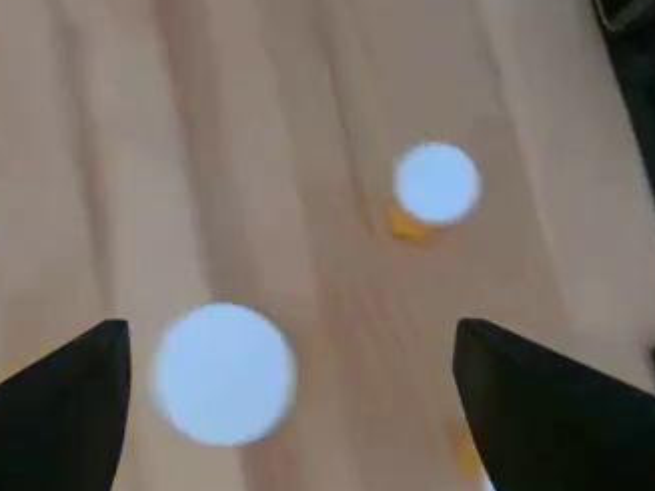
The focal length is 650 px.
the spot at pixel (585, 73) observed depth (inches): 11
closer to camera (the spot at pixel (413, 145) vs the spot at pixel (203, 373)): spot at pixel (203, 373)
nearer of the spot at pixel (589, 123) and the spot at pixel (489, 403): spot at pixel (489, 403)
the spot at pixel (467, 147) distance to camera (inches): 11
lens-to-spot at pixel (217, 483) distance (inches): 10
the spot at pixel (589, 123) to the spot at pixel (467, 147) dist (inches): 2
